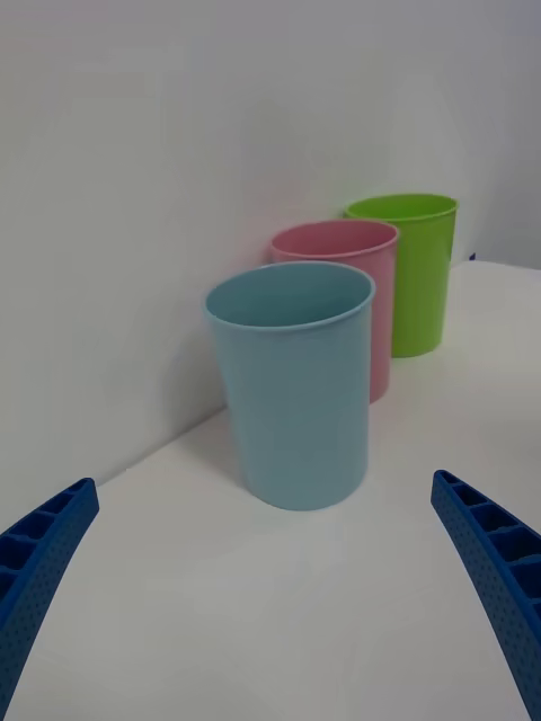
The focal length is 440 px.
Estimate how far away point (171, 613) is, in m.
0.398
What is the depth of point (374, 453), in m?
0.540
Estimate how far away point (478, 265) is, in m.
1.006
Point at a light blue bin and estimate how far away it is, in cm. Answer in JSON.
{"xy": [295, 394], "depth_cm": 39.5}
